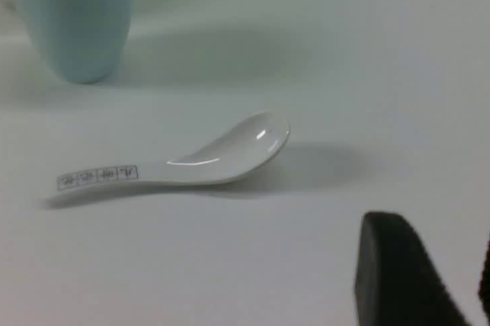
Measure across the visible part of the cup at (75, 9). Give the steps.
Physical span ≈ 6.5 cm
Edges: (17, 9), (131, 9)
Span in pixels = 131 − 17 = 114 px
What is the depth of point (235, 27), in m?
0.452
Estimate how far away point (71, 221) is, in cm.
29.9
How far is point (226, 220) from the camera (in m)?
0.303
